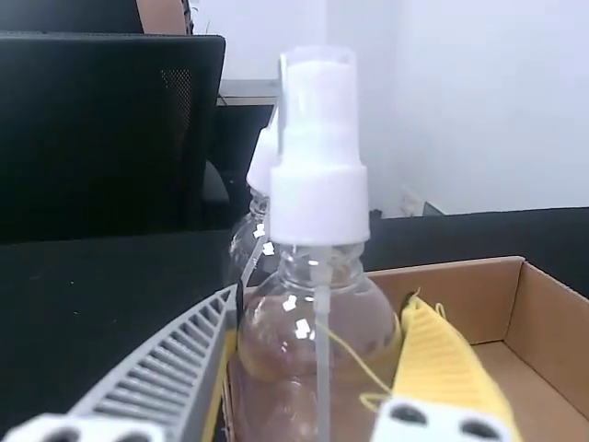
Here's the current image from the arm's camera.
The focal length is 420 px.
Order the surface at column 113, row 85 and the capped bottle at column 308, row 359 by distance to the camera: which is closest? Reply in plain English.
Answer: Looking at the surface at column 113, row 85 and the capped bottle at column 308, row 359, the camera sits closer to the capped bottle at column 308, row 359.
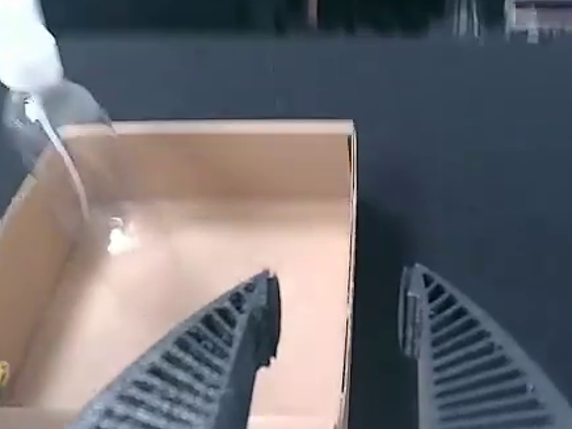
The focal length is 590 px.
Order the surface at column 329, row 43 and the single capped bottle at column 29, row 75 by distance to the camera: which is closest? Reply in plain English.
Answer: Looking at the surface at column 329, row 43 and the single capped bottle at column 29, row 75, the camera sits closer to the single capped bottle at column 29, row 75.
